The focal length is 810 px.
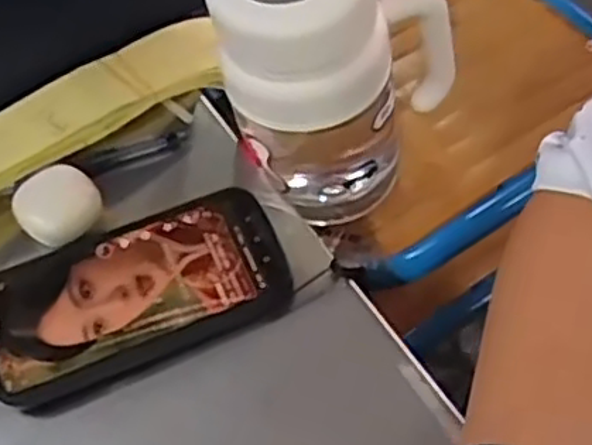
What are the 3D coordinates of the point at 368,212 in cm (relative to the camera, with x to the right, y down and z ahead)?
(4.8, -0.7, 53.9)

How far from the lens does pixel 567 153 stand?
33.7 centimetres

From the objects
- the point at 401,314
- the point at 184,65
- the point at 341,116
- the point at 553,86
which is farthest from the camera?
the point at 401,314

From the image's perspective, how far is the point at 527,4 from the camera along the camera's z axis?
622mm

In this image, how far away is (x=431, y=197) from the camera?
0.550m

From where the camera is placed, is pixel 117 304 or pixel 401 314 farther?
pixel 401 314

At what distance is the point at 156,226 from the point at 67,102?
0.355 ft

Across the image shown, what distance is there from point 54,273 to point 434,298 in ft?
1.089

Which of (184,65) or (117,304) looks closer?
(117,304)

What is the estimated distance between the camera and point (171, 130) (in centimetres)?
52.2

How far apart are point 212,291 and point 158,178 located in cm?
18.7

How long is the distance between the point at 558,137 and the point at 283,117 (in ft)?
0.502

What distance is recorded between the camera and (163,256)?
454mm

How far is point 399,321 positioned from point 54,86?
328 mm

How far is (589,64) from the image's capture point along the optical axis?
1.935 ft

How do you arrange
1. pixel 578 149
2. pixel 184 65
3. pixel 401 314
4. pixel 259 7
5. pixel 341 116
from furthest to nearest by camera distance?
pixel 401 314, pixel 184 65, pixel 341 116, pixel 259 7, pixel 578 149

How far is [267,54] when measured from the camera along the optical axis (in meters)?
0.416

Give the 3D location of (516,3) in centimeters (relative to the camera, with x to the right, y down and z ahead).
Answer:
(17.2, -17.0, 62.4)

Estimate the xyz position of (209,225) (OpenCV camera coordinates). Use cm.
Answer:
(-4.9, 0.2, 46.3)

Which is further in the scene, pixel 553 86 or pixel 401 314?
pixel 401 314

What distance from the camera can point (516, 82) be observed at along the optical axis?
1.943 ft

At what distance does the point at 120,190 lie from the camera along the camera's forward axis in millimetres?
596

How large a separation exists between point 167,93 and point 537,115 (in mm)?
264
